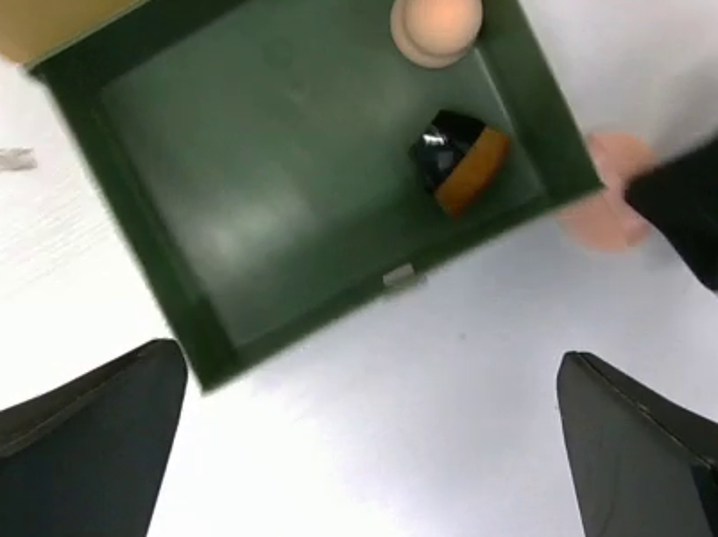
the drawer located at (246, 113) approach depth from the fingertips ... 18.5 centimeters
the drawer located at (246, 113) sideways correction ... 6.5 centimeters to the left
